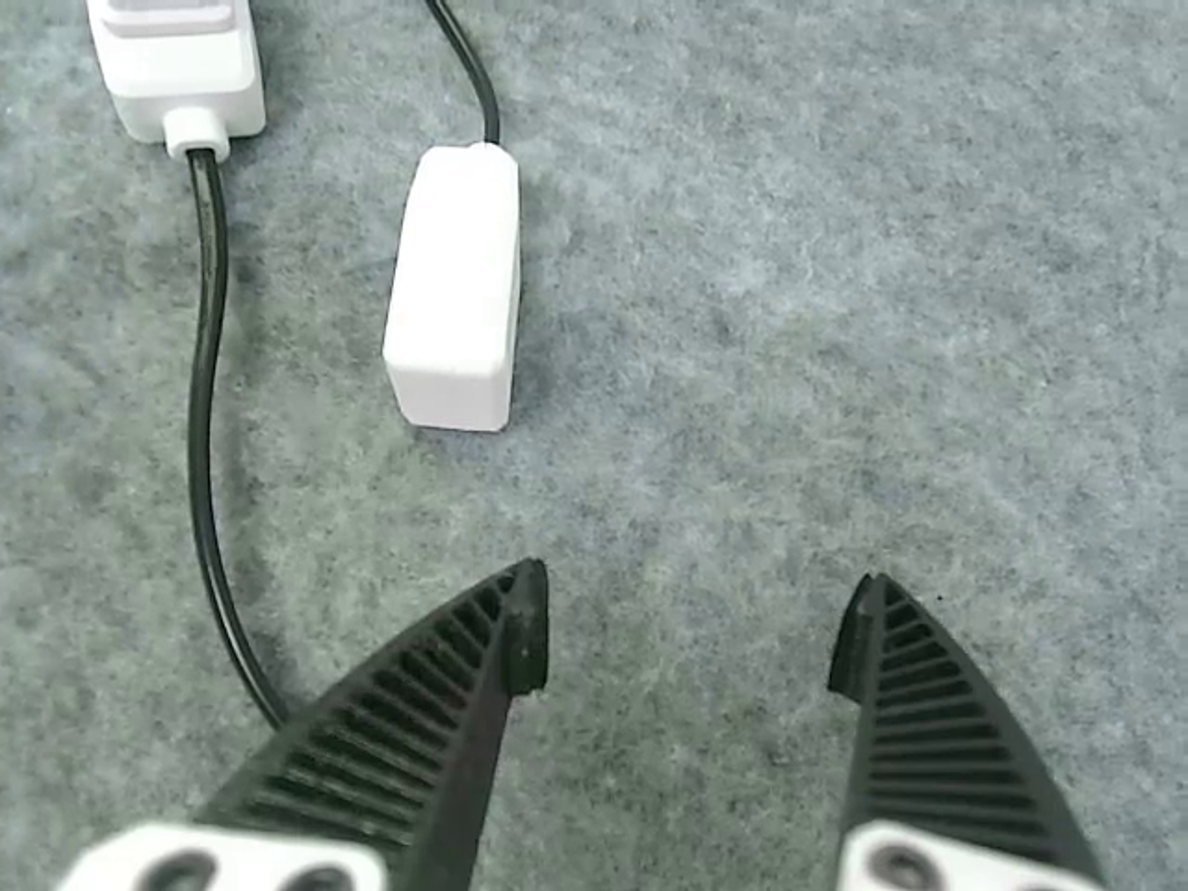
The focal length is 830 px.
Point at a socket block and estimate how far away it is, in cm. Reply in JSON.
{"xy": [455, 286], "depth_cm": 15.3}
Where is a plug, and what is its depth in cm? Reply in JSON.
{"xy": [177, 64], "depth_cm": 16.9}
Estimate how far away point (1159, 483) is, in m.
0.205
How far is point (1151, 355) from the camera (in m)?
0.221
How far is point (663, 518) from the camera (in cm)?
17.5
